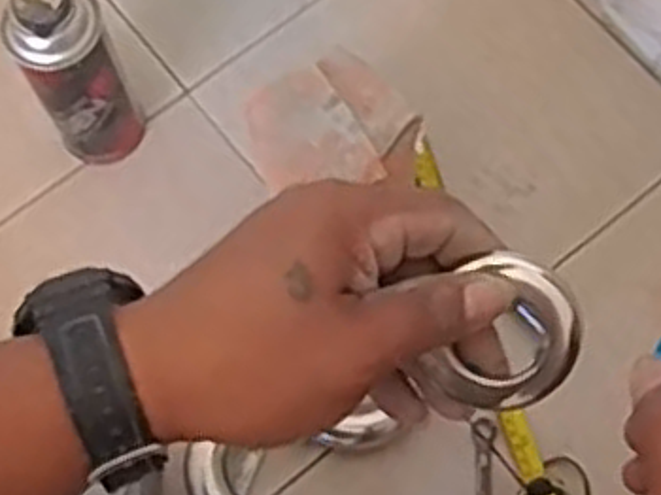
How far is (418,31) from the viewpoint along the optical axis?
91.9 centimetres

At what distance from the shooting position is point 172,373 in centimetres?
35.0

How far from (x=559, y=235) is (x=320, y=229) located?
56.3 centimetres

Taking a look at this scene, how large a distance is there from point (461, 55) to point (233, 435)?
619 millimetres

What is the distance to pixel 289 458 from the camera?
0.848m

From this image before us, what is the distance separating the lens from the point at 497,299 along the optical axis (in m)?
0.393

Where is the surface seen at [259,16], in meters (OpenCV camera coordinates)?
(-0.059, -0.193, 0.978)

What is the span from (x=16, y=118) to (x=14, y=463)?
0.659 m

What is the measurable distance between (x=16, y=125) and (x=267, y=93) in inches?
11.10

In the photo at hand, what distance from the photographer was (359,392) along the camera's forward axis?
36.6cm

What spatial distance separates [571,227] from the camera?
2.950 ft

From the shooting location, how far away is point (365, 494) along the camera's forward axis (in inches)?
32.82

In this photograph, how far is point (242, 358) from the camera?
1.154ft

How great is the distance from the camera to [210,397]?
0.352 meters

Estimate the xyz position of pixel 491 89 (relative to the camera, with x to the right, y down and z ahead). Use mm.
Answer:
(129, -126, 925)

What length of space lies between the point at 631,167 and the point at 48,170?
1.530 feet

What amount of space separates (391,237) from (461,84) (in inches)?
22.21

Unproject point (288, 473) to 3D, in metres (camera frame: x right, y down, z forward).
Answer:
(-0.030, 0.164, 0.843)
